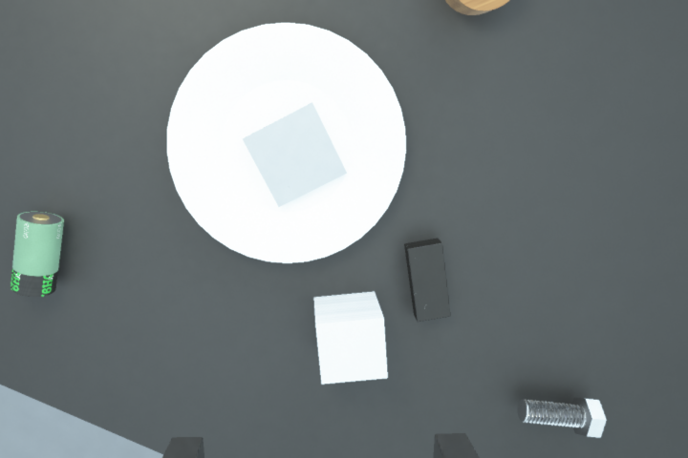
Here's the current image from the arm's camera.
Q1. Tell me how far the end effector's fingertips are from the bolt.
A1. 39.0 cm

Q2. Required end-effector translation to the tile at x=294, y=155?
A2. Left by 1.3 cm, up by 4.6 cm, forward by 27.8 cm

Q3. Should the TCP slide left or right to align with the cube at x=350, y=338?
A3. Right

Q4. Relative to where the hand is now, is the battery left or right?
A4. Left

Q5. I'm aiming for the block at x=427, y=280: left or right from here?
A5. Right

